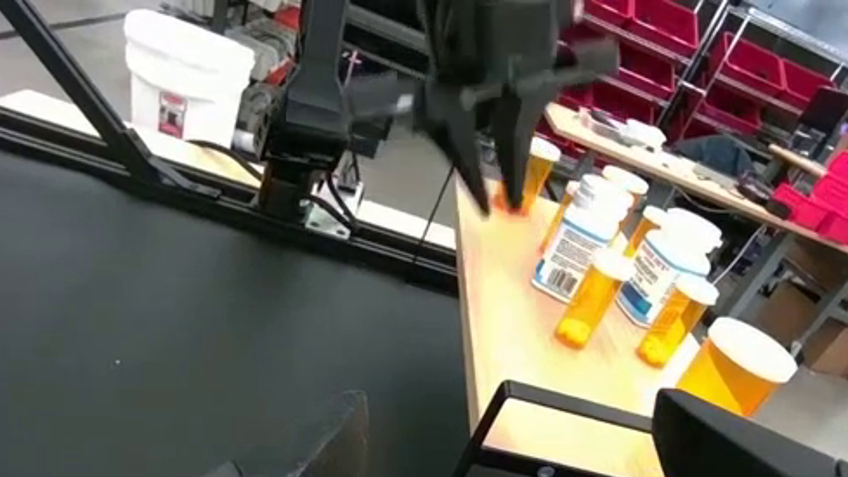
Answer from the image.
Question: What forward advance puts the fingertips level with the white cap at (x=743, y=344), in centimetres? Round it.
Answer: 17 cm

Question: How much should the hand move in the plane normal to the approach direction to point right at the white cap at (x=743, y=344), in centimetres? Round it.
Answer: right by 14 cm, down by 6 cm

